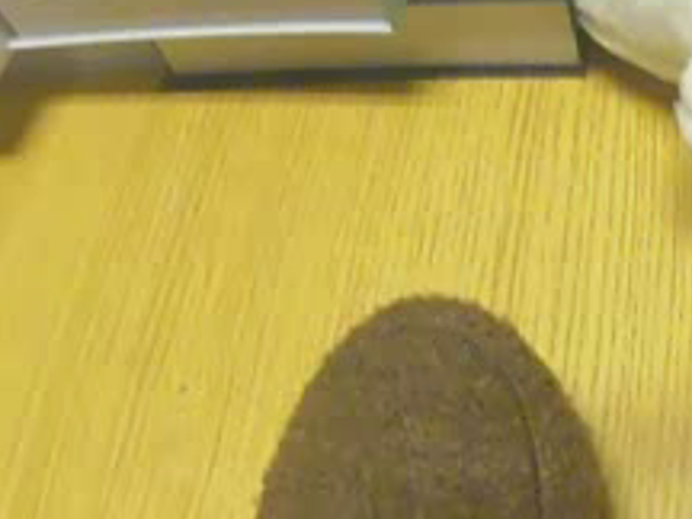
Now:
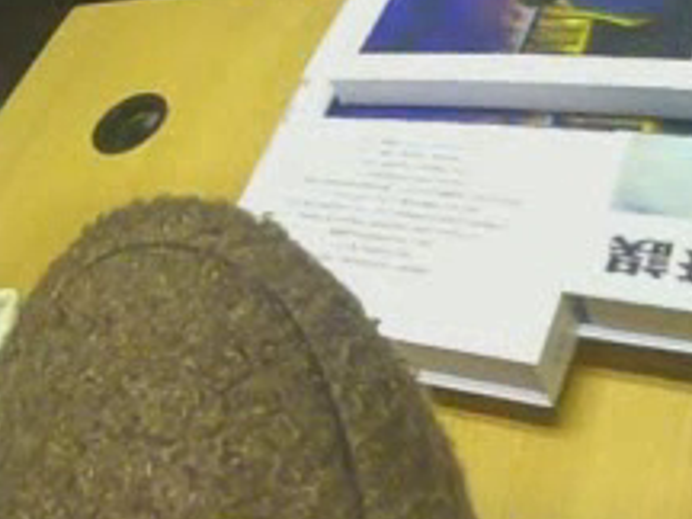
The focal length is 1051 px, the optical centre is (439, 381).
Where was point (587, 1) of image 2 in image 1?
out of view
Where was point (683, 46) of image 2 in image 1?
out of view
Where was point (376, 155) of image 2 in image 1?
out of view
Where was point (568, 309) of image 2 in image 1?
out of view
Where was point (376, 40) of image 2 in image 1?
out of view
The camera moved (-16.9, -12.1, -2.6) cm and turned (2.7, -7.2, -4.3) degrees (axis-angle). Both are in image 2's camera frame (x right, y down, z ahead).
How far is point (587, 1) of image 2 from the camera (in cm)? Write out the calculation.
Match in image 1: out of view, so can't triangulate
Depth by eye ≈ 44.9 cm
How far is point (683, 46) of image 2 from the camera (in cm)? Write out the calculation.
Match in image 1: out of view, so can't triangulate
Depth by eye ≈ 41.3 cm
